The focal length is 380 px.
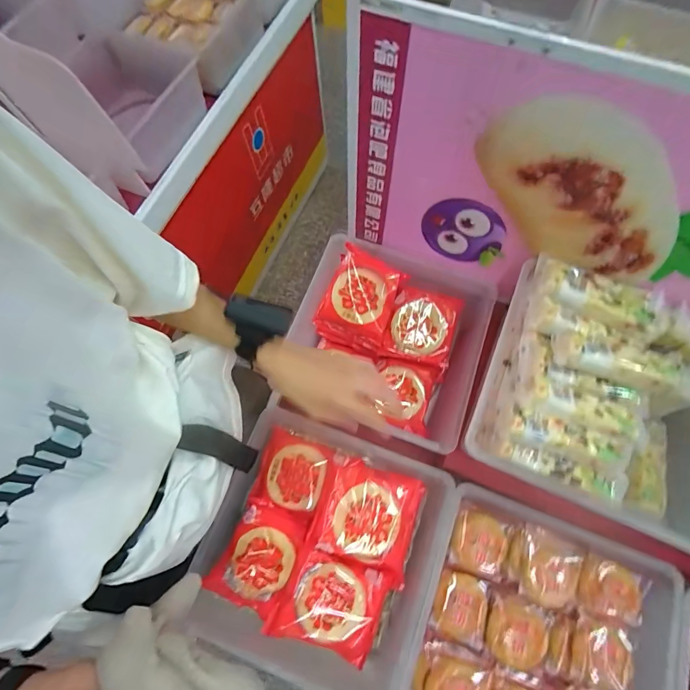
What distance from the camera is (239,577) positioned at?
517 millimetres

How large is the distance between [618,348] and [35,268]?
53.8cm

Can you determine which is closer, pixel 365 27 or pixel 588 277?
pixel 365 27

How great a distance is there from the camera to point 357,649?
0.496 meters

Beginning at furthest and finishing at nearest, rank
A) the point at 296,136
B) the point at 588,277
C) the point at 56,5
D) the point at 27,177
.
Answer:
the point at 296,136
the point at 56,5
the point at 588,277
the point at 27,177

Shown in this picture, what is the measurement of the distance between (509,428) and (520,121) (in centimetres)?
33.2

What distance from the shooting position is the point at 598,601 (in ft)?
1.630

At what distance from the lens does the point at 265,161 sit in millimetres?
1293

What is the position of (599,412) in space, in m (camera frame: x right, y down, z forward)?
(0.283, 0.076, 0.418)

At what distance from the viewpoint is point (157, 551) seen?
0.365 m

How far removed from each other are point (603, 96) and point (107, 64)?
116.0 centimetres

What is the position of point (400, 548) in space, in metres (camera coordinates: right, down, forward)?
(0.079, 0.289, 0.534)

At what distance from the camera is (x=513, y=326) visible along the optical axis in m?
0.519

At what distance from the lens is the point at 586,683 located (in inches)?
18.75

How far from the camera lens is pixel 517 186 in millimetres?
467

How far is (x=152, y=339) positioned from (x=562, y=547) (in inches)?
22.91

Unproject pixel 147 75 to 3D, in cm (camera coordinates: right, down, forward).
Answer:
(-50.3, -68.4, 95.5)

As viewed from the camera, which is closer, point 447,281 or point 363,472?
point 363,472

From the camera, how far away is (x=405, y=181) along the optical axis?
0.546m

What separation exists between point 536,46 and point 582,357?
30.9cm

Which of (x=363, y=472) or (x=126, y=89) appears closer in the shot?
(x=363, y=472)

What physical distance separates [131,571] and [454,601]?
1.356 feet

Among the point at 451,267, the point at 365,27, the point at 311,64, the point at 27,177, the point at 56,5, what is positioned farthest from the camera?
the point at 311,64
